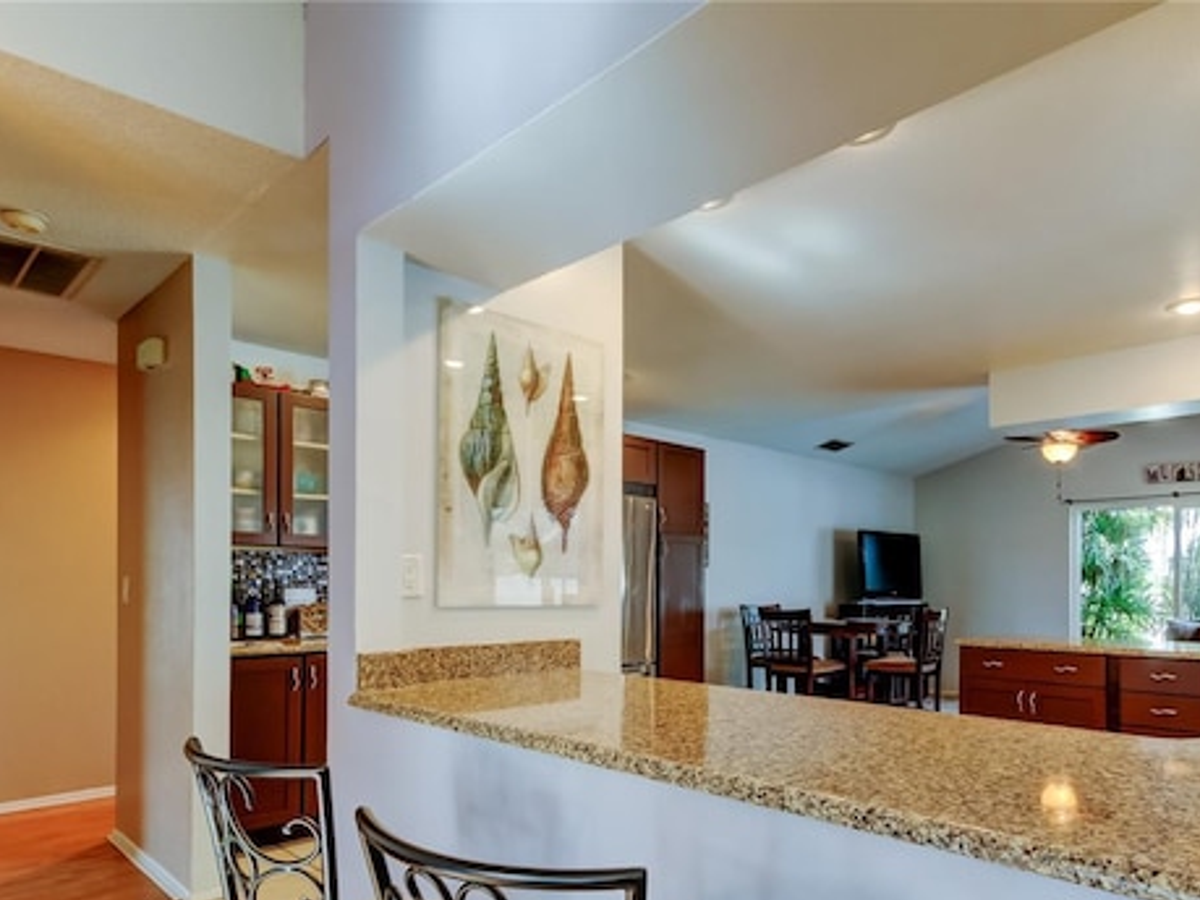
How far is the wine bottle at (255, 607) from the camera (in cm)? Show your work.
Endpoints: (254, 582), (255, 638)
Actual span ≈ 27.9 cm
Span in pixels = √((255 - 254)² + (638 - 582)²) = 56 px
Focal length ≈ 800 px
Depth = focal length × actual span / span in pixels = 800 × 27.9 / 56 = 398.6 cm
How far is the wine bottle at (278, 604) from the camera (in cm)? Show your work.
Endpoints: (276, 579), (276, 638)
Actual span ≈ 29.5 cm
Span in pixels = 638 - 579 = 59 px
Depth = focal length × actual span / span in pixels = 800 × 29.5 / 59 = 400.0 cm
